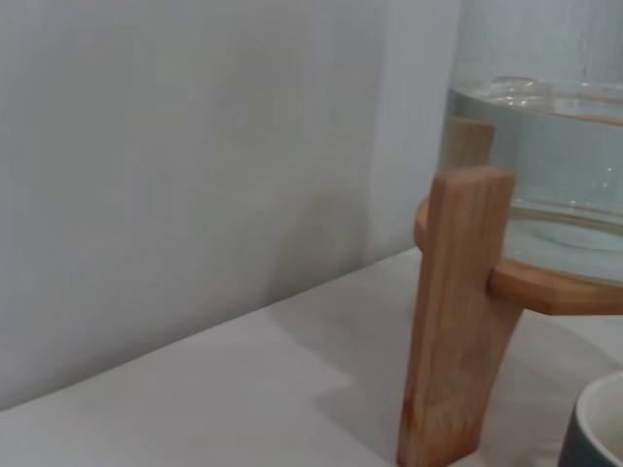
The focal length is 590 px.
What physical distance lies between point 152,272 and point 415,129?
0.830ft

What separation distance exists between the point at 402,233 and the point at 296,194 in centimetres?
14.3

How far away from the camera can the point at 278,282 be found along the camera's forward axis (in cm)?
43.3

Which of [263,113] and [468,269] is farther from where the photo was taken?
[263,113]

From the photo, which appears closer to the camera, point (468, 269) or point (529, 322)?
point (468, 269)

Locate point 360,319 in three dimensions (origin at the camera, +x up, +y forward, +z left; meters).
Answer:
(-0.057, 0.403, -0.038)

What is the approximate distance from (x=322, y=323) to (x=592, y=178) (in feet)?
0.688

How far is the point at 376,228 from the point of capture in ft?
1.627

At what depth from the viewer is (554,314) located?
0.763ft

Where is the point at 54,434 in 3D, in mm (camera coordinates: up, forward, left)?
(-96, 288, 120)

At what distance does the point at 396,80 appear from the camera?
17.90 inches

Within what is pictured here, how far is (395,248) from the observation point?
1.716 feet

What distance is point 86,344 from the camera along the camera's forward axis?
33.7 cm

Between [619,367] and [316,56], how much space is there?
0.898ft

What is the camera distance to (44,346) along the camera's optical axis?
1.050ft

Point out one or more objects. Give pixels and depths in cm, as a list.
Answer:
- stand leg (458, 321): 24.5 cm

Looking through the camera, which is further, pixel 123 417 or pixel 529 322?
pixel 529 322

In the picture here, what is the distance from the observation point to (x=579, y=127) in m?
0.223
